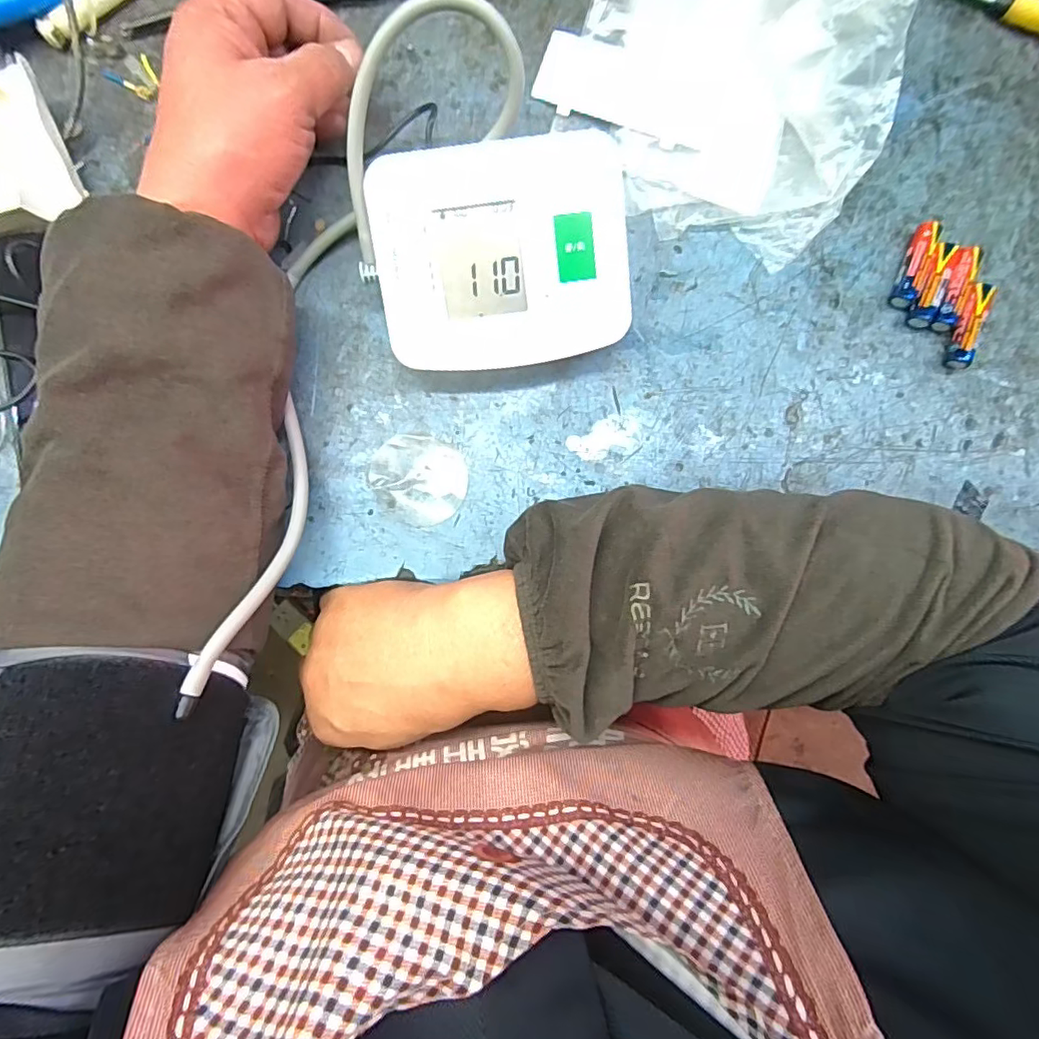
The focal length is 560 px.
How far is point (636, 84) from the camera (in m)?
0.33
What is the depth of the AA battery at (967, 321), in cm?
33.0
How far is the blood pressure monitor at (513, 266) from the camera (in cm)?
30.9
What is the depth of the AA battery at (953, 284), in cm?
33.0
